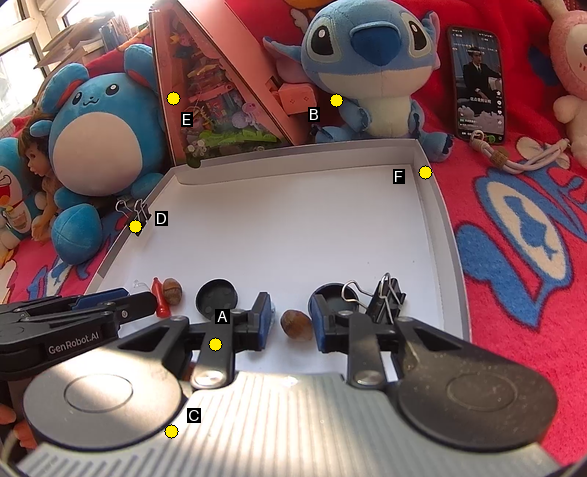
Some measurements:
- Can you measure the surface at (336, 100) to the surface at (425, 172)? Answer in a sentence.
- The direct distance between the surface at (336, 100) and the surface at (425, 172) works out to 137 mm.
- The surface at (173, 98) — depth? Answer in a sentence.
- The distance between the lens and the surface at (173, 98) is 278 mm.
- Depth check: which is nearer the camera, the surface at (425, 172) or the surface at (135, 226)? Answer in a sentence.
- Of the surface at (135, 226) and the surface at (425, 172), the one nearer the lens is the surface at (425, 172).
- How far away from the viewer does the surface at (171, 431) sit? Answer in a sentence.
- The surface at (171, 431) lies at roughly 38 mm from the camera.
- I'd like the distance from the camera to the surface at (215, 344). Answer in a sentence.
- From the look of it, the surface at (215, 344) is 73 mm from the camera.
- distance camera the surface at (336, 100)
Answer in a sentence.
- The range from the camera to the surface at (336, 100) is 284 mm.
